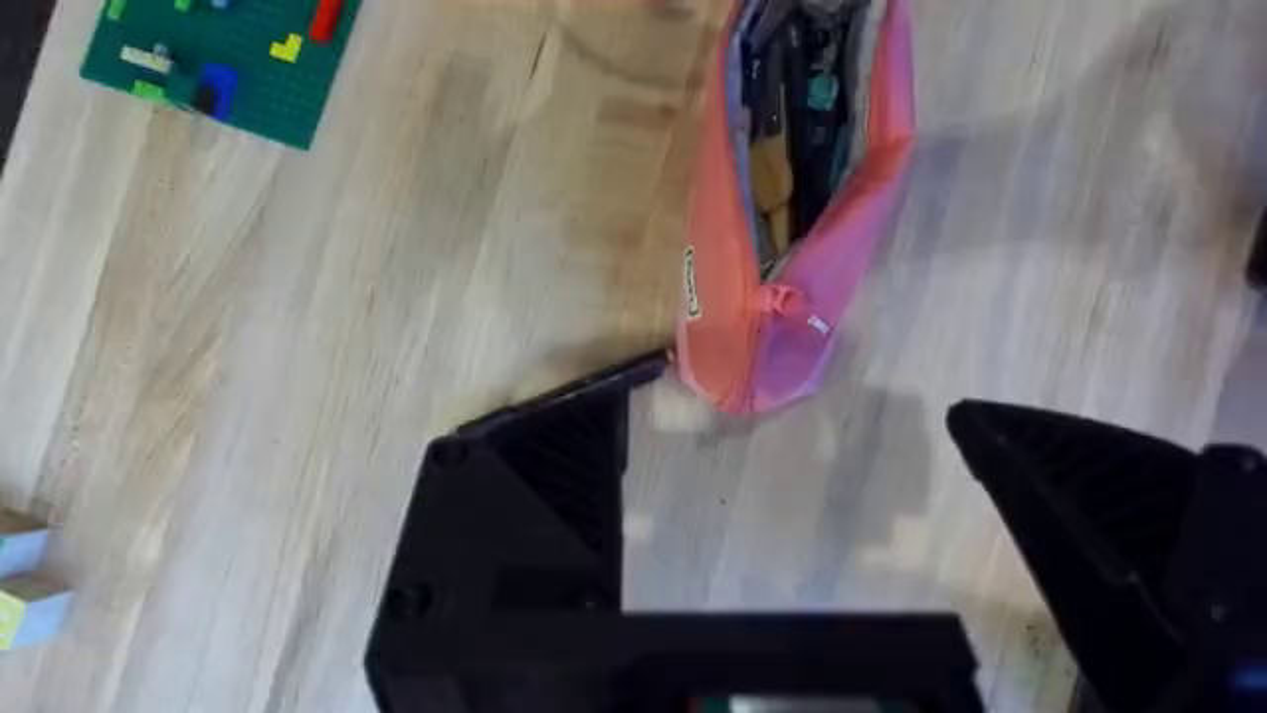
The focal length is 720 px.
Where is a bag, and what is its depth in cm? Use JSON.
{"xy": [773, 284], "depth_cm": 31.9}
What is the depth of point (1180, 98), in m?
0.397
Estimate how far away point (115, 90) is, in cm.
45.6
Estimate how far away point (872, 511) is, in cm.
39.5
